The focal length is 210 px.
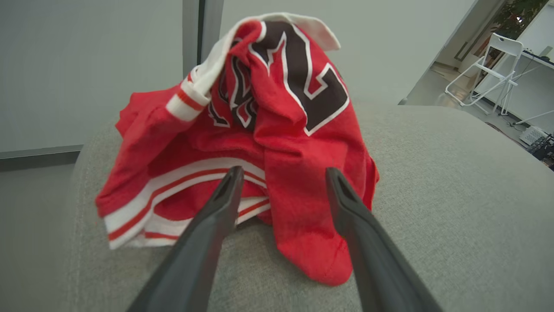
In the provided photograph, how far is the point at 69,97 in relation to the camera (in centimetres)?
43.5

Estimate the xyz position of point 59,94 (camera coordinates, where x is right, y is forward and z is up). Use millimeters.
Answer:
(-457, 424, 128)

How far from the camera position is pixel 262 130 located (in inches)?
4.84

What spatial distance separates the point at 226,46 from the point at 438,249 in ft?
0.876

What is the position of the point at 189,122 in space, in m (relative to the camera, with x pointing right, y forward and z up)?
(-0.043, 0.105, 0.016)

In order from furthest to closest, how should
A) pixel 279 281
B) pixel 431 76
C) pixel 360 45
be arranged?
pixel 431 76
pixel 360 45
pixel 279 281

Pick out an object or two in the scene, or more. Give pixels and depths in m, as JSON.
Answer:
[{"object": "seat", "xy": [433, 195], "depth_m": 0.274}, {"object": "clothing", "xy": [281, 143], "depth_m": 0.123}]

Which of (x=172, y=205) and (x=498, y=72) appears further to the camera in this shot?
(x=498, y=72)

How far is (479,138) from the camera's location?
484 mm

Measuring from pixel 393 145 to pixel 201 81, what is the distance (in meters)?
0.332

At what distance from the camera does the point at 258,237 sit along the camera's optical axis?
0.173 meters

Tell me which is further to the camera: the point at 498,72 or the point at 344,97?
the point at 498,72

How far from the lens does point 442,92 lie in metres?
2.681

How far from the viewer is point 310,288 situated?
0.156 metres

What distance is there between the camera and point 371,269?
6.2cm

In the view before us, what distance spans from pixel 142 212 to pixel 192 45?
48.5 cm

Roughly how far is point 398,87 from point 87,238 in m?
1.127

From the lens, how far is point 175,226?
0.126 m
